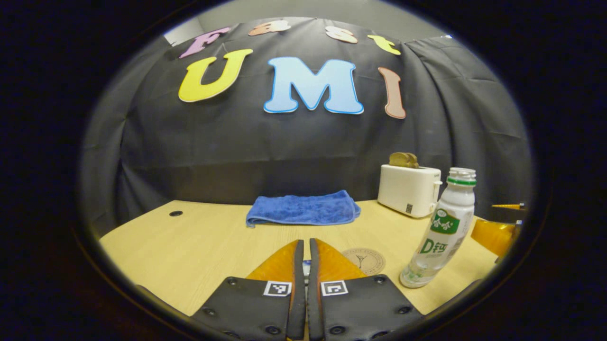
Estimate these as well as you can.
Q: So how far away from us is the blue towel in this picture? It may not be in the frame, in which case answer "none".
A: approx. 0.476 m
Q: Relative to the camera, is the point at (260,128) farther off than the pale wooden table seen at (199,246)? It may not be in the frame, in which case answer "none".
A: yes
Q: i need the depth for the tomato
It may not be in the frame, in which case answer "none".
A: none
